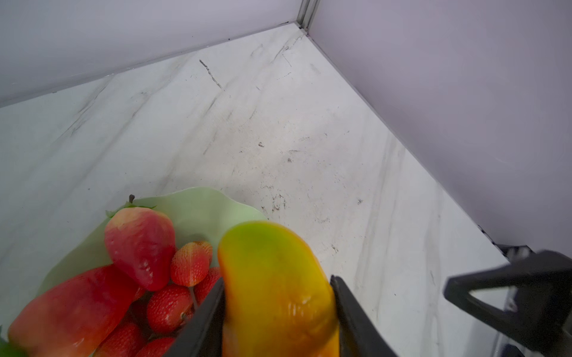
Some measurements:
(1) Which way would a fan aimed from the strawberry at (189, 263) at the red-yellow oblong fruit at (281, 319) push the air, left or right as seen by the camera? Answer in JSON.
Solution: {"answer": "right"}
(2) Approaching the strawberry at (189, 263) to sweep it apart from the red-yellow oblong fruit at (281, 319): come at it from the right or left, in camera terms? Answer in JSON.
Solution: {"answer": "right"}
(3) With equal real widths, which would appear wider in the image: the strawberry at (189, 263) or the red-yellow oblong fruit at (281, 319)? Answer in JSON.
Solution: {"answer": "the red-yellow oblong fruit"}
(4) If a robot cleared objects in order of distance from the camera, nearest first, would the red-yellow oblong fruit at (281, 319) be cleared before the strawberry at (189, 263)? Answer in JSON.
Solution: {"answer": "yes"}
